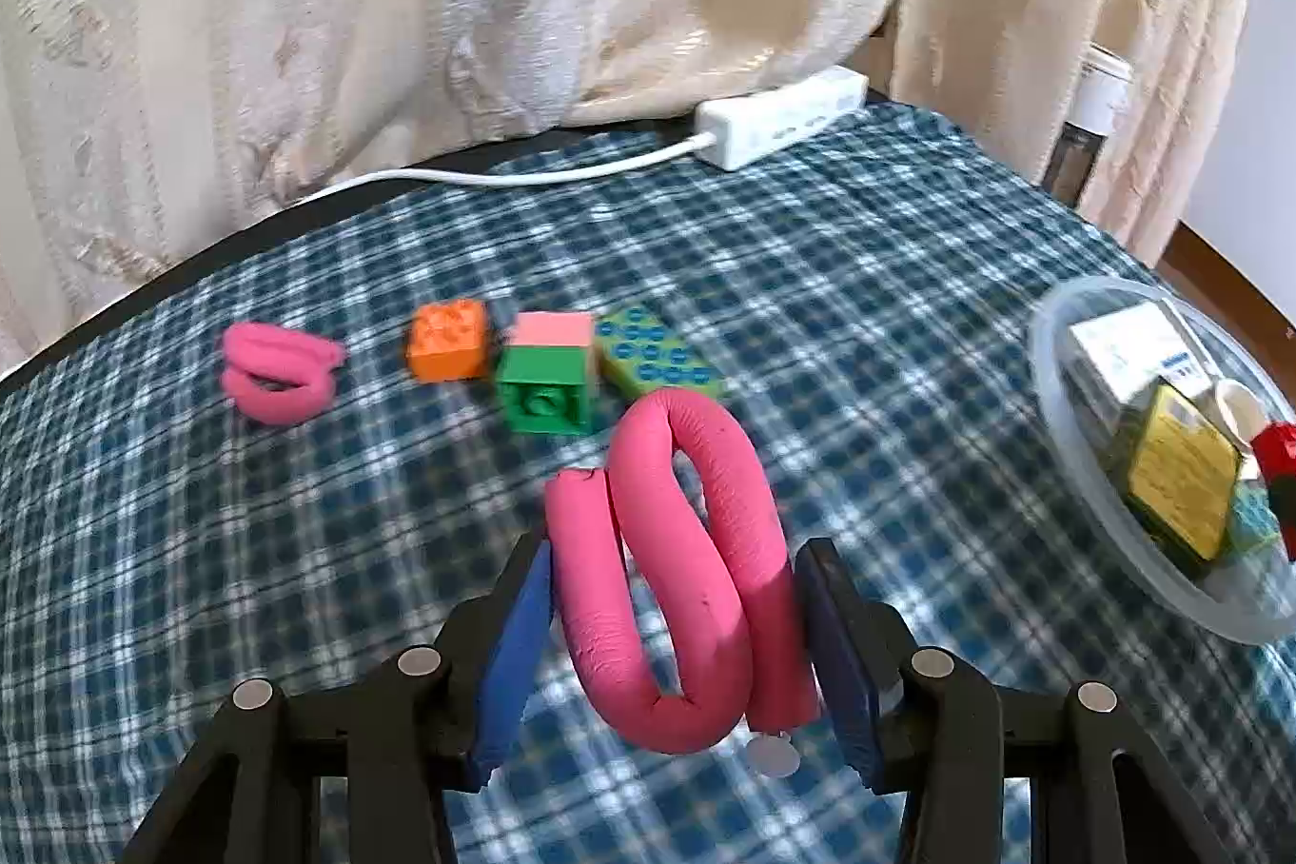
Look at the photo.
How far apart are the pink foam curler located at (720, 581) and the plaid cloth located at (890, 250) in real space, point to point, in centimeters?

roughly 27.6cm

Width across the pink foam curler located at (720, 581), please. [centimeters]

roughly 4.5cm

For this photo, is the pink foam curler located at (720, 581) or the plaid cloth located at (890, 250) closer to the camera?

the pink foam curler

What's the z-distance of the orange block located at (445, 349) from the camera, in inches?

roughly 9.3in

